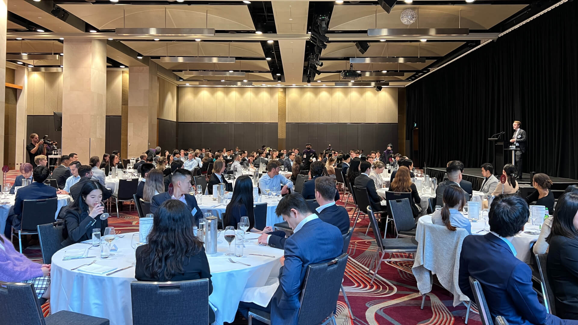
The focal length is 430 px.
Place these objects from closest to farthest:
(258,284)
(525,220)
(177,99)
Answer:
1. (525,220)
2. (258,284)
3. (177,99)

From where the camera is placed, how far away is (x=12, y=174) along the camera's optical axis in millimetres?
18750

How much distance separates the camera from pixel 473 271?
8.38ft

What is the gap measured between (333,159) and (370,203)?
18.2ft

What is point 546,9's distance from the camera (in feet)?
36.3

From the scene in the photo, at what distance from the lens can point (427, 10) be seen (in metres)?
12.1

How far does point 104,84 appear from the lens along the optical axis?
14.4m

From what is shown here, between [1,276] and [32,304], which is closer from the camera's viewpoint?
[32,304]

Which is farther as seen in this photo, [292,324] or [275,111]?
[275,111]

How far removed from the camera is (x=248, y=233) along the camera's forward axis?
161 inches

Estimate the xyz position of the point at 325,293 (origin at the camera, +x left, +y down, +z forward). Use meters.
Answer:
(-0.23, 0.83, 2.69)

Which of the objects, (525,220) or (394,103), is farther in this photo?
(394,103)

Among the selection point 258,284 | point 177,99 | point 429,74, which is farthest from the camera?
point 177,99

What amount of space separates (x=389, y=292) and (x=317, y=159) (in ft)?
35.5

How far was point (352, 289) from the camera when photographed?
4910mm

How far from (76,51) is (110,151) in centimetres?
983

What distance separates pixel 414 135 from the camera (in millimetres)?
24234

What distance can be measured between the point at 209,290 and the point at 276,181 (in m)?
5.14

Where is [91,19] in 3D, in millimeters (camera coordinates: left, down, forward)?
(5710, -4149, 12352)

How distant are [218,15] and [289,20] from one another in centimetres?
247

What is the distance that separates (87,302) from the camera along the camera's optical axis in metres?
2.76

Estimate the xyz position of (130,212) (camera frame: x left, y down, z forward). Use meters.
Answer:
(3.74, 1.17, 10.05)

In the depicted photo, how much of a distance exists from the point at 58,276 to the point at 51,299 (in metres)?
0.21
